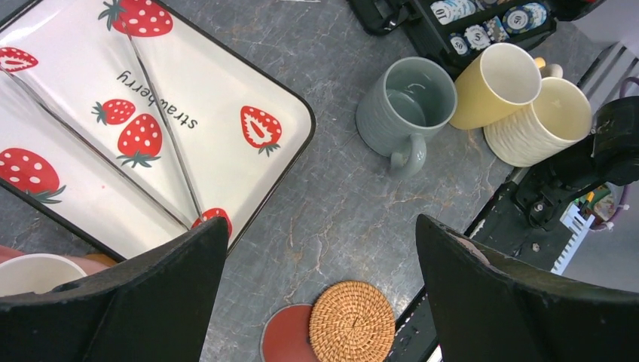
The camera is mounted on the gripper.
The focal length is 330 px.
1. Is the brown wooden coaster at (351,316) down or up from the white-lined mug at (529,136) as it appears in the image?
down
2. Given a 20 centimetres finger opening, is the grey-green mug at (407,107) too wide? Answer yes or no.
no
3. To land on the brown wooden coaster at (351,316), should the grey-green mug at (407,107) move up or down on screen?
down
4. Quick one: in the image, is the brown wooden coaster at (351,316) right of the white-lined mug at (529,136) or left of it?
left
5. Keeping the grey-green mug at (407,107) where it is, which way must the white-lined mug at (529,136) be moved to reach it, right or left?
left
